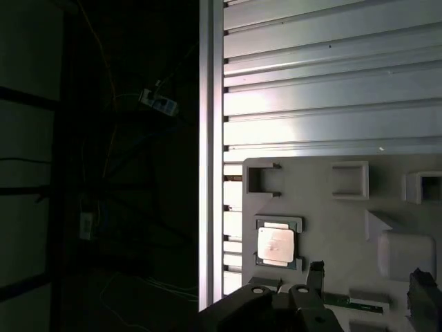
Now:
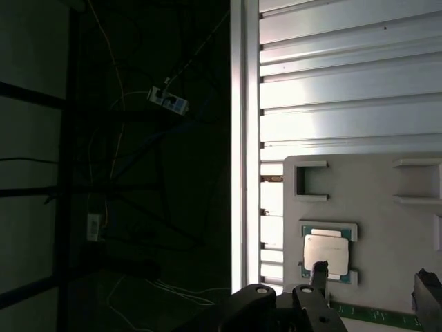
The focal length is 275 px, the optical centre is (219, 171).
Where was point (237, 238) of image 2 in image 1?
[203, 231]
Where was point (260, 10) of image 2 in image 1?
[225, 28]
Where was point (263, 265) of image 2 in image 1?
[226, 255]
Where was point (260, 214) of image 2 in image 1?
[224, 210]
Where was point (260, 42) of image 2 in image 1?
[224, 56]
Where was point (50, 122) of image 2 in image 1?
[43, 122]
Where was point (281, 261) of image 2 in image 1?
[240, 251]
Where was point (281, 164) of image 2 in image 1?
[241, 166]
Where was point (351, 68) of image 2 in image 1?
[300, 81]
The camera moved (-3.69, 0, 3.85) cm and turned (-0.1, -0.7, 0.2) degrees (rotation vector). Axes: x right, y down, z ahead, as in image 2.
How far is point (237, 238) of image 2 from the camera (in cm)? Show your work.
Same point in image 1: (203, 231)
Lens distortion: small
With the camera's turn undone = (203, 231) rotated by (0.1, 0.7, -0.2) degrees = (207, 231)
Shift in x = 207 - 237 = -30 px
Pixels from centre = 207 - 219 = -12 px
Depth = (focal length × move right - pixels from centre × move ahead) / shift = (275 × (-3.69) - (-12) × 3.85) / (-30) = (-1014.75 - (-46.2)) / (-30) = -968.55 / (-30) = 32.3 cm
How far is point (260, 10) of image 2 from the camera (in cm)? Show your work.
Same point in image 1: (225, 28)
Lens distortion: small
With the camera's turn undone = (225, 28) rotated by (0.1, 0.7, -0.2) degrees = (228, 27)
Shift in x = 228 - 260 = -32 px
Pixels from centre = 228 - 219 = 9 px
Depth = (focal length × move right - pixels from centre × move ahead) / shift = (275 × (-3.69) - 9 × 3.85) / (-32) = (-1014.75 - 34.65) / (-32) = -1049.4 / (-32) = 32.8 cm
